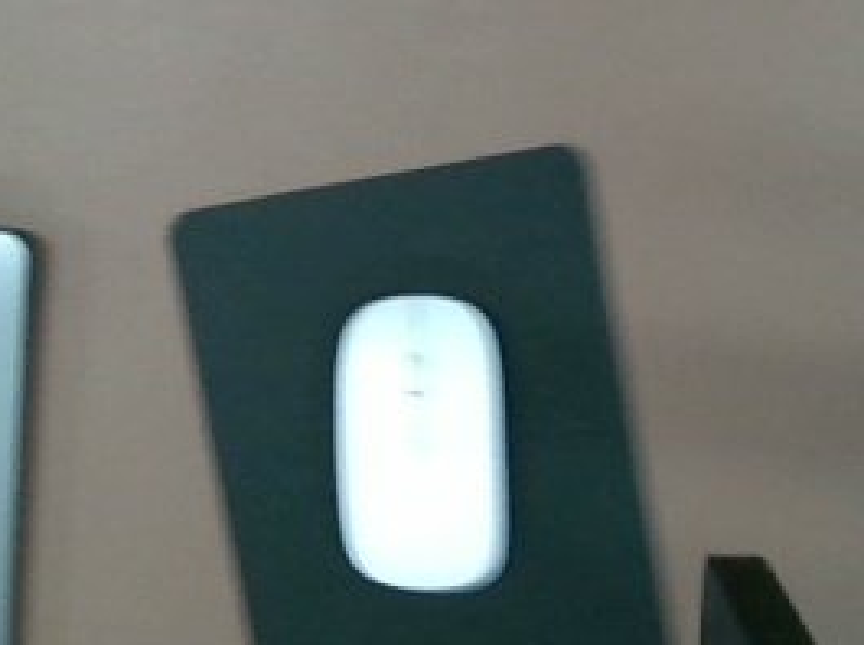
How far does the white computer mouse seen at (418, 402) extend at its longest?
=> I'd say 0.110 m.
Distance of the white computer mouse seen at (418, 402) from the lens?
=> I'd estimate 0.457 m.
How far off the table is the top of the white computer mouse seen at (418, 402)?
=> Its top is 0.033 m up.
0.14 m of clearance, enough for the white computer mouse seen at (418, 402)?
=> Yes.
